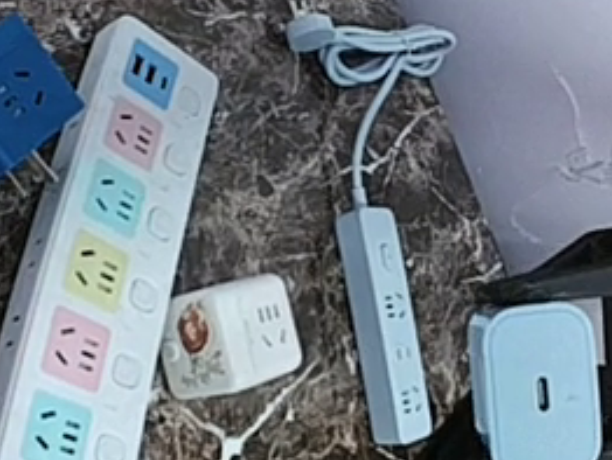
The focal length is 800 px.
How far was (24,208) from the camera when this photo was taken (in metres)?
0.400

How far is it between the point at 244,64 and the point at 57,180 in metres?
0.206

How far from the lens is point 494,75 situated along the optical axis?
0.805 m

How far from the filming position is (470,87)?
2.696ft

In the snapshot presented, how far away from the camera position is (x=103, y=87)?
1.381 ft

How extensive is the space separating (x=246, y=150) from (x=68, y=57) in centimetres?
14.4

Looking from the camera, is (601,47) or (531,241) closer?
(601,47)

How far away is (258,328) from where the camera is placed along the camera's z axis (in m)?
0.427

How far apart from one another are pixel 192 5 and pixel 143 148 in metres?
0.151

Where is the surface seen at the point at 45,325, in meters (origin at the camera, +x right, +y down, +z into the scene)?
(-0.121, 0.044, 0.359)

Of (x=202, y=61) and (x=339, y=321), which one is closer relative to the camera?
(x=202, y=61)

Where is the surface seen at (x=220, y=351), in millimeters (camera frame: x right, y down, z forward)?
(-44, 62, 409)

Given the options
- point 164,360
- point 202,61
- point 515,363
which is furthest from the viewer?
point 202,61

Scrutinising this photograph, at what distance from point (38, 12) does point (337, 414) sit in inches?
12.98

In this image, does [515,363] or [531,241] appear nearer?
[515,363]

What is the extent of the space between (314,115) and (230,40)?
92 mm

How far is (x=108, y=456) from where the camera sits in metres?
0.368

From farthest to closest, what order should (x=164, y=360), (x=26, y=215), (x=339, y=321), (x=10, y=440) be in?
1. (x=339, y=321)
2. (x=164, y=360)
3. (x=26, y=215)
4. (x=10, y=440)

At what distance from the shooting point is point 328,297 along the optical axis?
57.0 cm

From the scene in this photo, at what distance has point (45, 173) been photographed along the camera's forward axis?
0.411 m

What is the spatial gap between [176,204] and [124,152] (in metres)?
0.041

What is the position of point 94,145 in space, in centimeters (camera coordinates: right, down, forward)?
(-10.9, -4.5, 40.6)

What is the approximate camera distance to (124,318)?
1.296ft
